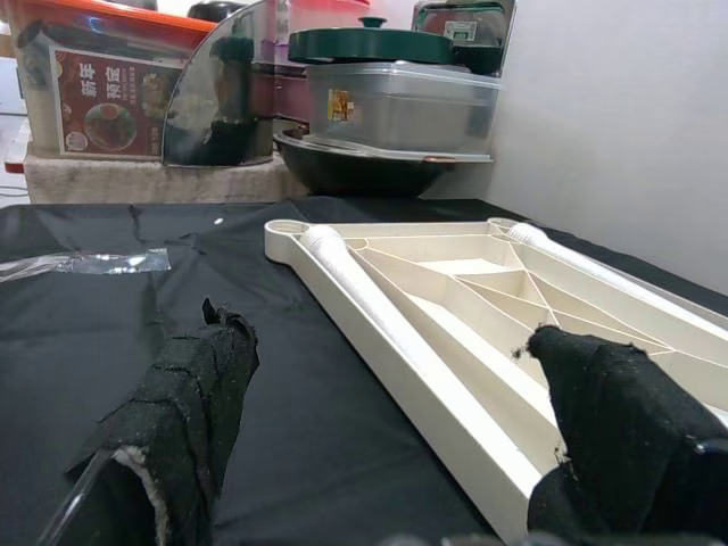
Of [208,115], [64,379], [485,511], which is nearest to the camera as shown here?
[485,511]

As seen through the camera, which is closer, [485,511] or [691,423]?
[691,423]

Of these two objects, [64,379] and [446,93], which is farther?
[446,93]

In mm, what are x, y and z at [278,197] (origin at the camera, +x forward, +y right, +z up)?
(1067, -210, 176)

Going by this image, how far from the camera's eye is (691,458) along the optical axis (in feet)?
0.20

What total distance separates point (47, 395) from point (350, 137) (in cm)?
65.5

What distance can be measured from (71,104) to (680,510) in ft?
3.35

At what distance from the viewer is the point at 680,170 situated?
644 mm

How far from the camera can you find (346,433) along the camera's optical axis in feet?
0.92

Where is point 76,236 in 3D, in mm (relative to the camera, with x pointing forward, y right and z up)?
(512, -326, 42)

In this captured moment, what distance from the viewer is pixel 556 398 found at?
3.80 inches

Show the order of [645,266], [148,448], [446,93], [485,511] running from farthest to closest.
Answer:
1. [446,93]
2. [645,266]
3. [485,511]
4. [148,448]

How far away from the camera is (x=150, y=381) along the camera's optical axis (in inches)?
2.83

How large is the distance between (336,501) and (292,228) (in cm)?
35.2

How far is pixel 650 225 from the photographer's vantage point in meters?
0.68

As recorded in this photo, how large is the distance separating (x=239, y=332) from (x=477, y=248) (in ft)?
1.71

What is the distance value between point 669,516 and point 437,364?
241 millimetres

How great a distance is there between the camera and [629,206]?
704 mm

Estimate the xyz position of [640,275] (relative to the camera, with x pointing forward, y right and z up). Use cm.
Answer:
(61.3, 36.3, -0.3)

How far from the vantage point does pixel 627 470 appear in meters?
0.07

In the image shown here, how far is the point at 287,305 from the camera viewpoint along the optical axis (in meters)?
0.42

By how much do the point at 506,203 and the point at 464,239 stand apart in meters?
0.35

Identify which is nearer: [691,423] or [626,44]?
[691,423]
